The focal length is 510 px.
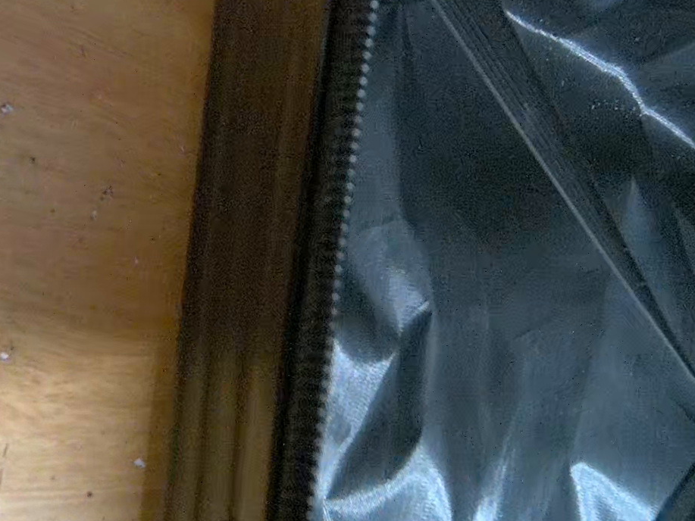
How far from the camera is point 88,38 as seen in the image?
14.1cm

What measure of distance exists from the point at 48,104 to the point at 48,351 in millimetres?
68

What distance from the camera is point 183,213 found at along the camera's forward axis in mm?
162

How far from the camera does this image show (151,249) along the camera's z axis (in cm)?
15.4

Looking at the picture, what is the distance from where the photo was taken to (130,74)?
0.490ft

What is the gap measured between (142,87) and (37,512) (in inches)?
4.86

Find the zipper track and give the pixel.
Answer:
(334, 205)

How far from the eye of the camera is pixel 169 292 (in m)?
0.158

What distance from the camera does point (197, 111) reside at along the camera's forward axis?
0.543 feet

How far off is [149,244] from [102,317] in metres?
0.026

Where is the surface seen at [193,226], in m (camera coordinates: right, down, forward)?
(-0.051, -0.010, 0.161)

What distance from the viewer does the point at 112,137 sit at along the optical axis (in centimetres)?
14.6

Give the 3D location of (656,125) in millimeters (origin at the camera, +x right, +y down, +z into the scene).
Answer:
(147, -63, 287)

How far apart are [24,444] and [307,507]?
10.3cm

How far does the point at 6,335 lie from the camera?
12.5cm
